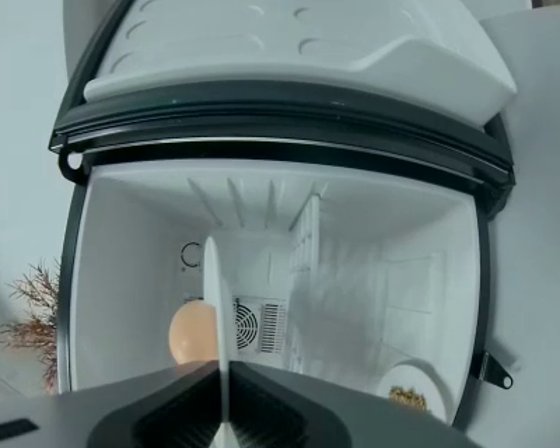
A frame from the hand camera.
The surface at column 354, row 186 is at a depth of 8.2 inches.
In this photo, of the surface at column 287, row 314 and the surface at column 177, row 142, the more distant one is the surface at column 287, row 314.
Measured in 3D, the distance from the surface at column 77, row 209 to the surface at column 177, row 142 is 5.2 inches.
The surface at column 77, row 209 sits 6.4 inches from the camera.
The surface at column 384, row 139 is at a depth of 6.7 inches.
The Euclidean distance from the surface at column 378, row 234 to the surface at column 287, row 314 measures 7.9 inches.
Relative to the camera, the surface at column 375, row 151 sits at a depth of 7.2 inches.
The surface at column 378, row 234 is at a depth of 13.4 inches.
